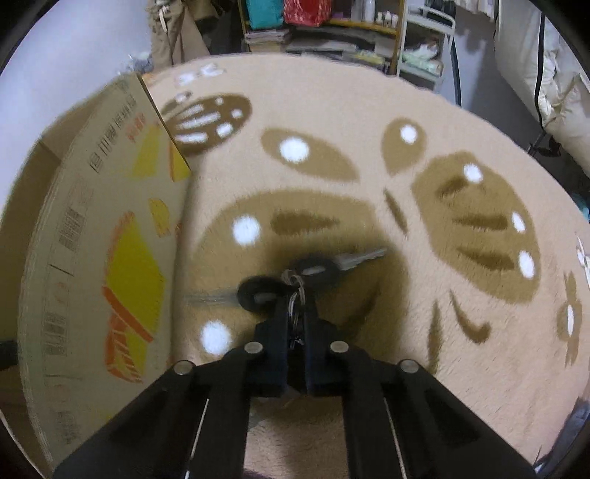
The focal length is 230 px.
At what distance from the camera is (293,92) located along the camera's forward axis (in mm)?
226

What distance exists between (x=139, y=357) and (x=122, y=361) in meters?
0.015

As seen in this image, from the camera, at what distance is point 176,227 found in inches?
5.91

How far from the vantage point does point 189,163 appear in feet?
0.596

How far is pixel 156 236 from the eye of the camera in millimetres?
123

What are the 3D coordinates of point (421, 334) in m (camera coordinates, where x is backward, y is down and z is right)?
(-0.121, 0.057, 0.082)

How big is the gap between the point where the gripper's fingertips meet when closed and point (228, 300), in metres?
0.044

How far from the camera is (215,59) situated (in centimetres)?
33.5

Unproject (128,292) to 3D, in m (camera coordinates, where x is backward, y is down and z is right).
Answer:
(-0.092, 0.024, -0.084)

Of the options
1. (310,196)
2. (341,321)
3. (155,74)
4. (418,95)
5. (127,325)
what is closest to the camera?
(127,325)

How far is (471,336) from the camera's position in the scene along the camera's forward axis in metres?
0.114

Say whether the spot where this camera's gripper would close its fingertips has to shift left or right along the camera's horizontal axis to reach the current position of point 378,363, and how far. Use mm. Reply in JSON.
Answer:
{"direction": "right", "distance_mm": 31}

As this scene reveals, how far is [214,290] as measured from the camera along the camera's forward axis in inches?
5.50

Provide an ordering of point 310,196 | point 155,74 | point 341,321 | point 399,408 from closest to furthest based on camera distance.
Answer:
point 399,408 → point 341,321 → point 310,196 → point 155,74

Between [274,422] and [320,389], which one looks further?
[274,422]

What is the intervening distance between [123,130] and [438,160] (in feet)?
0.802

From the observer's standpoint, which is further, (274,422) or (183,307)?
(183,307)

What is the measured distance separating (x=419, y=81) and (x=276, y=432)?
1.190 meters

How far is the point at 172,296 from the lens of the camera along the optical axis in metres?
0.139

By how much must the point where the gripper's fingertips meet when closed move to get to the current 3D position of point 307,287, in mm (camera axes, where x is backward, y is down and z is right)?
(-4, -11, 7)

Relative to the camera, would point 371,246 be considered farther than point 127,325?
Yes

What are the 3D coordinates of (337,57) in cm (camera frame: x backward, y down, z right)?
(-71.3, -79.8, 18.6)

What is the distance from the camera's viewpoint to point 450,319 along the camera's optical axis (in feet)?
0.400

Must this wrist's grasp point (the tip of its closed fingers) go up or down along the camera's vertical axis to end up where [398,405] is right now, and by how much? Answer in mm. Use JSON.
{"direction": "down", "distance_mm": 18}

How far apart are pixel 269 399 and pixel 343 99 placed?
0.944 feet

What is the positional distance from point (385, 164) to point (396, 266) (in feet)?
0.291

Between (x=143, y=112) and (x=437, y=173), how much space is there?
230mm
